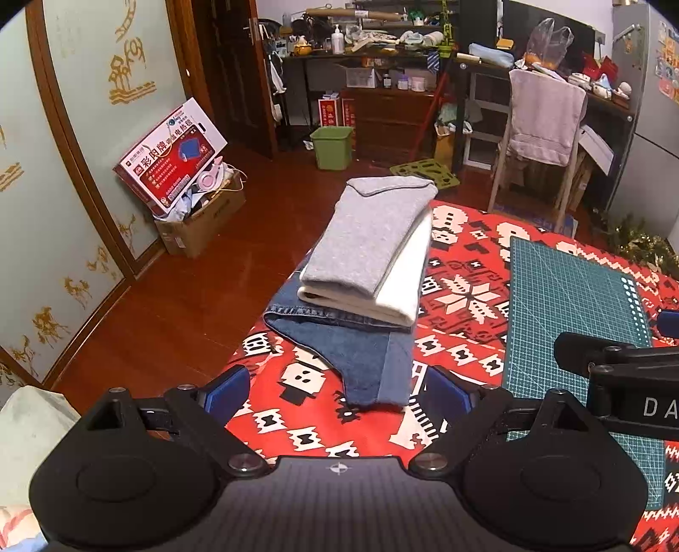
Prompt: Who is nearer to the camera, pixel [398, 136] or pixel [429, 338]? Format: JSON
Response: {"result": "pixel [429, 338]"}

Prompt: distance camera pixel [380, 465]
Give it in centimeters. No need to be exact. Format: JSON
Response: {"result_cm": 6}

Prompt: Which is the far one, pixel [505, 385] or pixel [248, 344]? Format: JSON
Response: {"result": "pixel [248, 344]"}

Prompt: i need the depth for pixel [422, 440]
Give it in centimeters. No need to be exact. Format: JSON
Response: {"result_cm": 30}

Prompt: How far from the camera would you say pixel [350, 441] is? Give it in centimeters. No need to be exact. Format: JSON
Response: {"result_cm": 31}

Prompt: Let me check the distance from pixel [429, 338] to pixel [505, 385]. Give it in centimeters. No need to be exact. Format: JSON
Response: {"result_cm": 12}

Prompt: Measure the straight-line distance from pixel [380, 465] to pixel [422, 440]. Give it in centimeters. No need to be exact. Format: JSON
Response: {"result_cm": 28}

